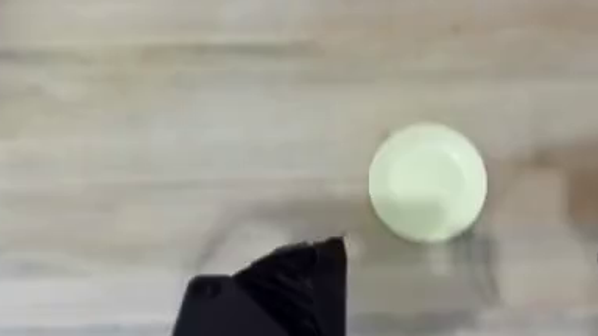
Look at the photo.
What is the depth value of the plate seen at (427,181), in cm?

54.8 centimeters

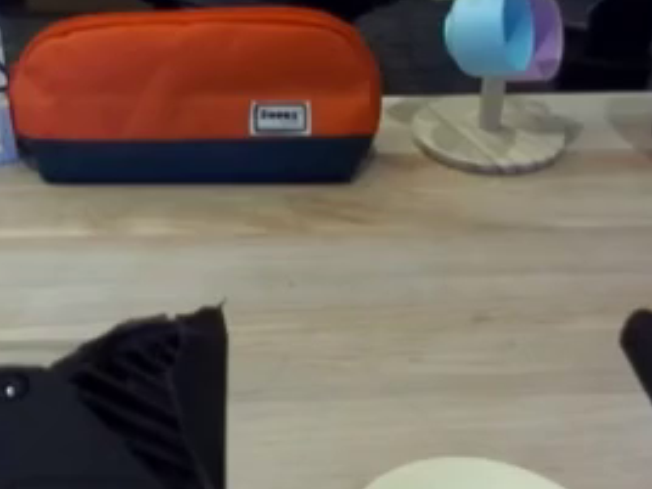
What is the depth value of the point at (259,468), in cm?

37.6 centimeters

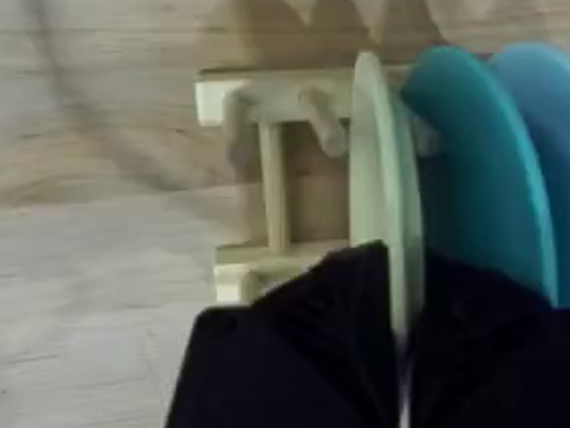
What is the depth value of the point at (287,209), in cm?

28.0 centimeters

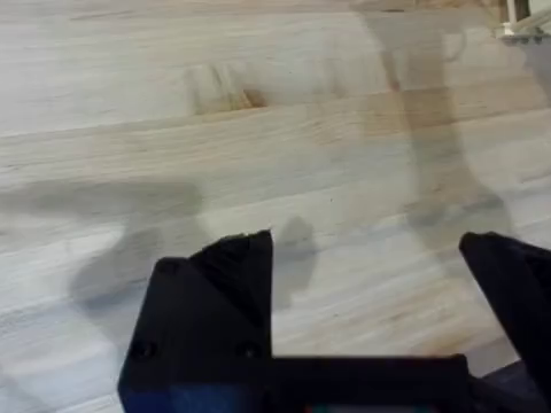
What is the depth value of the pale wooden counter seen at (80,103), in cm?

35.7 centimeters

